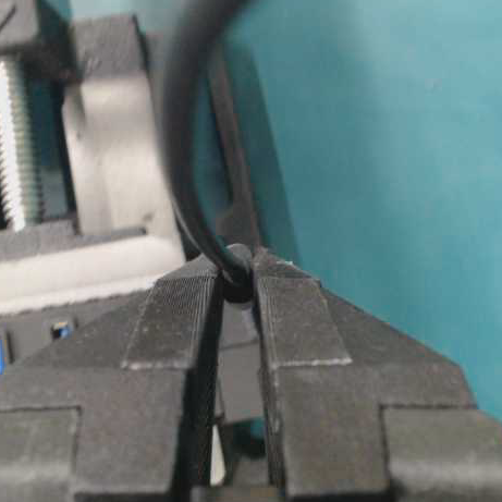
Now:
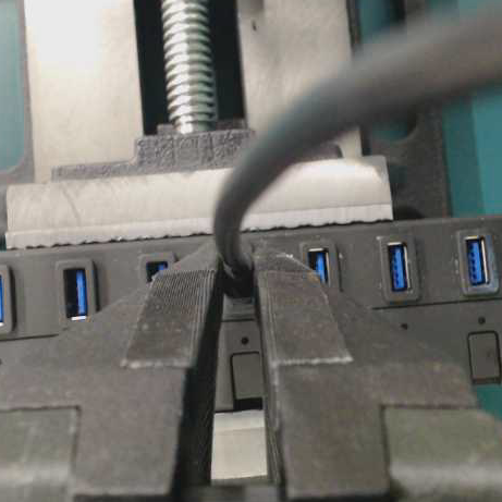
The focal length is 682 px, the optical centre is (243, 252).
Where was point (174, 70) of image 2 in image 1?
[6, 179]
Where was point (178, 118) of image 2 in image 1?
[11, 218]
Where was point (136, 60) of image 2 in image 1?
out of view
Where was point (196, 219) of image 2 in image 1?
[24, 299]
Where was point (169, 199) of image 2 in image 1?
[0, 285]
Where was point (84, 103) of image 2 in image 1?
out of view
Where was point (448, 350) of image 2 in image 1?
[244, 385]
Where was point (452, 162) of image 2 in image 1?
[271, 229]
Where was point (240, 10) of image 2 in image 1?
[66, 124]
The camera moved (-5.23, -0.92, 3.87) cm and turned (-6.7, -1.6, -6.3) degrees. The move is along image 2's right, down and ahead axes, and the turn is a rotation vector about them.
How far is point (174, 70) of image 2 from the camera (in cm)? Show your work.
Same point in image 1: (6, 179)
Lens distortion: small
With the camera's turn undone = (6, 179) rotated by (6.7, 1.6, 6.3) degrees = (36, 73)
Disparity in x = 36 − 174 = -138 px
Pixels from centre = 36 − 243 = -207 px
Depth = (focal length × move right − pixels from centre × move ahead) / disparity = (682 × (-5.23) − (-207) × 3.87) / (-138) = (-3566.86 − (-801.09)) / (-138) = -2765.77 / (-138) = 20.0 cm
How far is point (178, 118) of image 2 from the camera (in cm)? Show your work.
Same point in image 1: (11, 218)
Lens distortion: small
With the camera's turn undone = (11, 218) rotated by (6.7, 1.6, 6.3) degrees = (38, 114)
Disparity in x = 38 − 178 = -140 px
Pixels from centre = 38 − 243 = -205 px
Depth = (focal length × move right − pixels from centre × move ahead) / disparity = (682 × (-5.23) − (-205) × 3.87) / (-140) = (-3566.86 − (-793.35)) / (-140) = -2773.51 / (-140) = 19.8 cm
